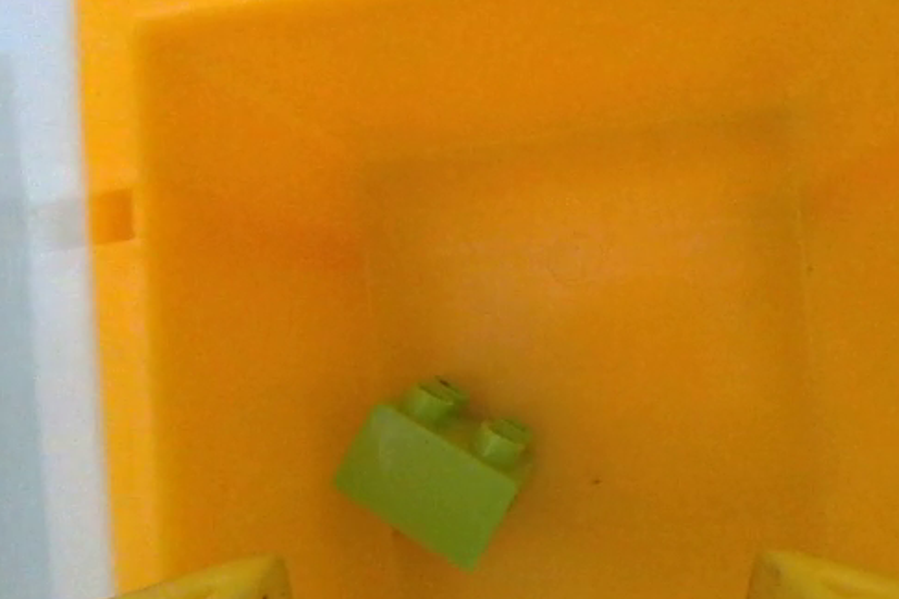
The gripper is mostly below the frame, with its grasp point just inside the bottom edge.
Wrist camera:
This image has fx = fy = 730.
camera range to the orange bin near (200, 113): 0.106 m
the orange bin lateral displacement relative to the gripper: left: 0.046 m
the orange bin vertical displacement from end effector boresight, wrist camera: up: 0.053 m
